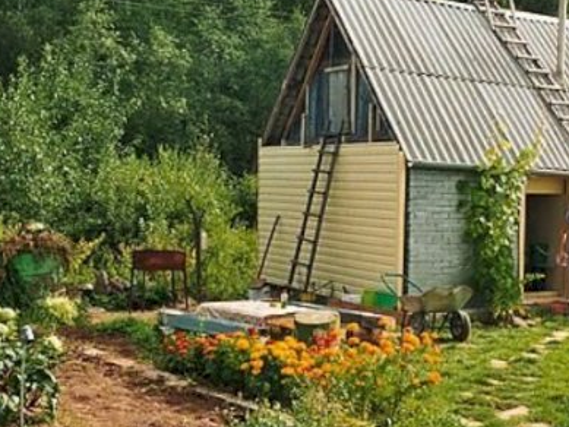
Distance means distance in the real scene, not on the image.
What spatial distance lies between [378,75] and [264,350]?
6.57 m

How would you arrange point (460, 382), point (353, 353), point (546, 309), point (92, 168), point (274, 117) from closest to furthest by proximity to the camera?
point (353, 353) → point (460, 382) → point (546, 309) → point (274, 117) → point (92, 168)

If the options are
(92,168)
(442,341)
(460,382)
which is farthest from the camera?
(92,168)

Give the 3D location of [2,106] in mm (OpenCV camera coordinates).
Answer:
(-4548, -1740, 15968)

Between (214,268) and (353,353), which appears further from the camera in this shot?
(214,268)

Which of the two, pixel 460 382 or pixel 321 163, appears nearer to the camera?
pixel 460 382

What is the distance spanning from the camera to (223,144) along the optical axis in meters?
25.3

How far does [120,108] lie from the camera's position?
2065 cm

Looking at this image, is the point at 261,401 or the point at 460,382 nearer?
the point at 261,401

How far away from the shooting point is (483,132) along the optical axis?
41.4ft

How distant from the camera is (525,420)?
6596mm

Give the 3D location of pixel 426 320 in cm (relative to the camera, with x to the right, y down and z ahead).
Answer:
(165, 125, 1087)

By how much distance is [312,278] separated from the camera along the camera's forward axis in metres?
13.5

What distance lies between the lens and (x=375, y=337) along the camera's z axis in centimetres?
722

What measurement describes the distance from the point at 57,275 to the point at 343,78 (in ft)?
16.1

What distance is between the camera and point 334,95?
13.7 metres

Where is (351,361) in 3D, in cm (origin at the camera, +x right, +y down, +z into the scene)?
(45, 100, 634)

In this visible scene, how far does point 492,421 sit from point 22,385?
3.14 meters

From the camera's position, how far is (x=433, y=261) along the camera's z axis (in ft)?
38.6

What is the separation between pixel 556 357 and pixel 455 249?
3.10 metres

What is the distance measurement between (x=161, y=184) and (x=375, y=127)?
5.00 meters

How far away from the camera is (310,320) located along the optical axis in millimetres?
7856

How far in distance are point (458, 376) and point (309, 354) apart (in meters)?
2.14
